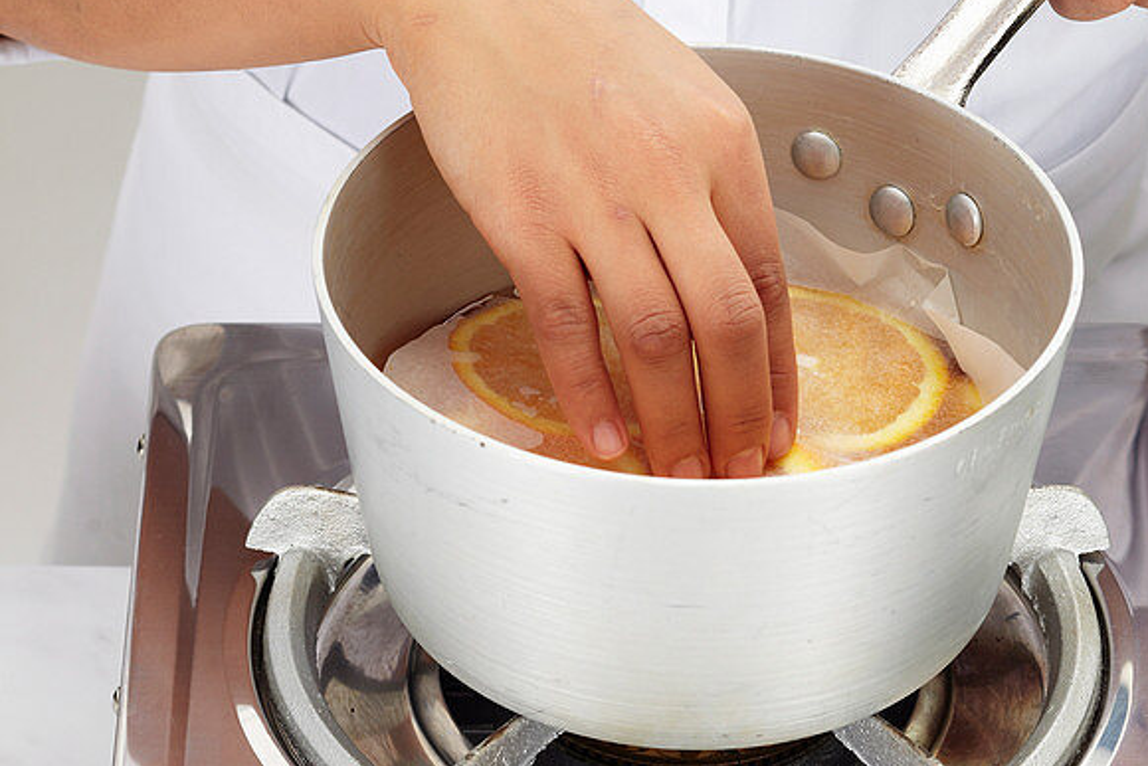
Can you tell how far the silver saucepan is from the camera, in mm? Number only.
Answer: 703
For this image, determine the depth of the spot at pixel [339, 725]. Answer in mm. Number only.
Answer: 815
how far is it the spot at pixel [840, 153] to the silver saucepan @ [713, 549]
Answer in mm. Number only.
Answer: 187
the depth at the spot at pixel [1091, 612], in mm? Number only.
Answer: 853
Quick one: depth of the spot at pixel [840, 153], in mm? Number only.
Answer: 863
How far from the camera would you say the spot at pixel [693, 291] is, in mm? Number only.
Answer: 759
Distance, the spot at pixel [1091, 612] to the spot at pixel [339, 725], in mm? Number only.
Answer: 199
